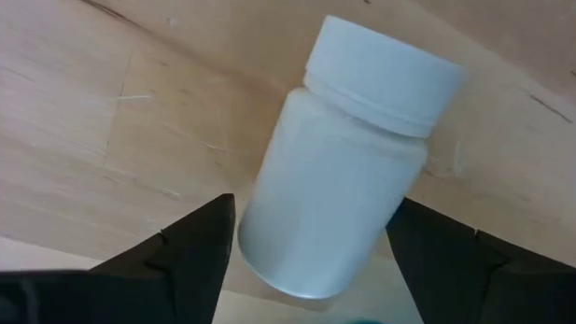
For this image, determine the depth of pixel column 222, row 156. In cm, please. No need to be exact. The depth of pixel column 222, row 156 is 11 centimetres.
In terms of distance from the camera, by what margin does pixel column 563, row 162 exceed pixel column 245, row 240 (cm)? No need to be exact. Measured from the camera, pixel column 563, row 162 sits behind pixel column 245, row 240 by 4 centimetres.
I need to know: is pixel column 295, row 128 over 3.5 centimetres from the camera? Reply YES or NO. YES
